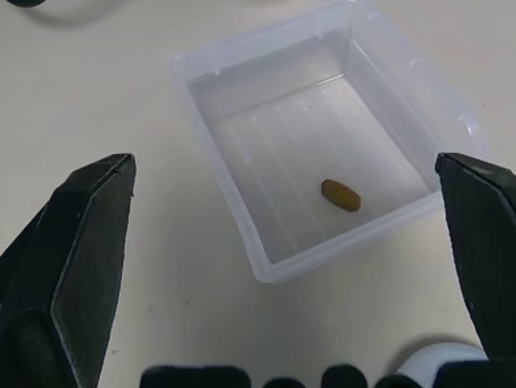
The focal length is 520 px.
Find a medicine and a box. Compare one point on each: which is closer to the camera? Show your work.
Medicine: at (341, 195), depth ≈ 22.4 cm
Box: at (325, 136), depth ≈ 25.2 cm
Compare the depths: 22.4 < 25.2
Answer: medicine
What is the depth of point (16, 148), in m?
0.27
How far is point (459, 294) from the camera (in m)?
0.20
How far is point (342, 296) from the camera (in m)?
0.20
